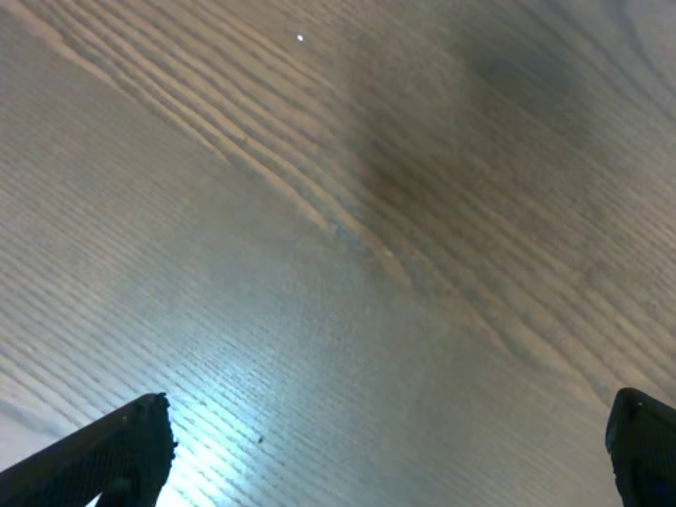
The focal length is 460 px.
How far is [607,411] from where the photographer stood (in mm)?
282

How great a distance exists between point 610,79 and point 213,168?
0.272 meters

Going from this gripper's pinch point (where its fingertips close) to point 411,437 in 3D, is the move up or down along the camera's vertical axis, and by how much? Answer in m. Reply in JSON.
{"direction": "down", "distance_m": 0.080}

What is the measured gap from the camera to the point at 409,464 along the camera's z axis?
27.9 centimetres

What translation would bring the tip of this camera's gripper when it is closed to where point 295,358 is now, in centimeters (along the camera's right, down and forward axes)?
(-3.4, 3.0, 18.8)

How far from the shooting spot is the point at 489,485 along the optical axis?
27.9cm

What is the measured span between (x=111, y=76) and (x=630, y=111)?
1.113 ft

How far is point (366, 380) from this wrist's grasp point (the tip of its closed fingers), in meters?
0.193

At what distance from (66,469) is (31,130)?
28.1cm

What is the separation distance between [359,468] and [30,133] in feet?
0.931

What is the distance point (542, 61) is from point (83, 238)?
0.314 metres

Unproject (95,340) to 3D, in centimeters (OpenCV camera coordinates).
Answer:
(-14.2, 5.1, 28.3)

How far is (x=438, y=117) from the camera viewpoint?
0.964ft

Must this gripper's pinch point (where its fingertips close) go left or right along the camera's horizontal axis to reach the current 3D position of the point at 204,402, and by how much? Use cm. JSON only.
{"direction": "left", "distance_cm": 8.7}

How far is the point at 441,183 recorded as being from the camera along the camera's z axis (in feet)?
0.954

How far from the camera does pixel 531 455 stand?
0.920 feet

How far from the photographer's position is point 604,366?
28.4cm

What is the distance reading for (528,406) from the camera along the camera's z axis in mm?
282

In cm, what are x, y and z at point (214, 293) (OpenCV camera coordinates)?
(-7.4, 2.4, 28.5)

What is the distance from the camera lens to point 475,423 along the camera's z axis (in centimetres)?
28.1

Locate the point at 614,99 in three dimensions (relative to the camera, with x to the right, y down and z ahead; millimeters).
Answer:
(190, -106, 296)

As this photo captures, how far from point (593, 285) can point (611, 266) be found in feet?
0.060
